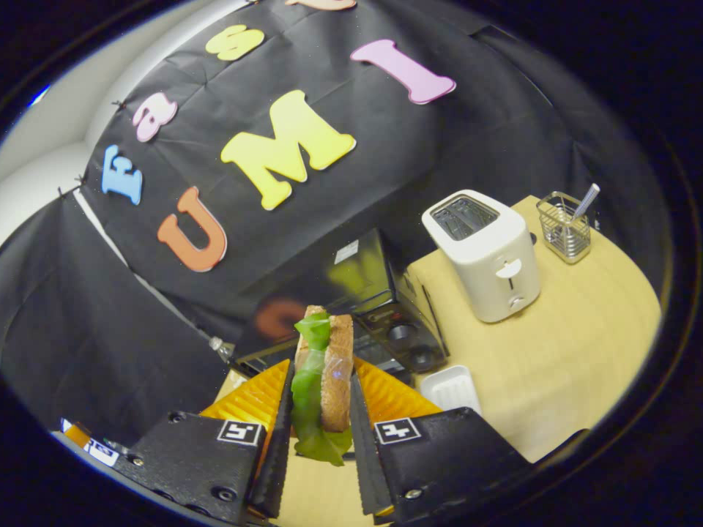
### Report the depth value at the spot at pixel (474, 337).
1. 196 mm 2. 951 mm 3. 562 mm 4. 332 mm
4

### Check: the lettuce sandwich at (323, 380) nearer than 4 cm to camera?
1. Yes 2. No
2

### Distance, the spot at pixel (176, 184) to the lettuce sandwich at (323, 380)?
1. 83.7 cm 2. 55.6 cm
1

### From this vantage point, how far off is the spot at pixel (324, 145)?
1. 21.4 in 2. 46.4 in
1

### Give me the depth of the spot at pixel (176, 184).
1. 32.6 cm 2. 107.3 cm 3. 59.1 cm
3

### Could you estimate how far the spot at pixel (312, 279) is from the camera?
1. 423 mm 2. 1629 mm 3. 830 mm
1

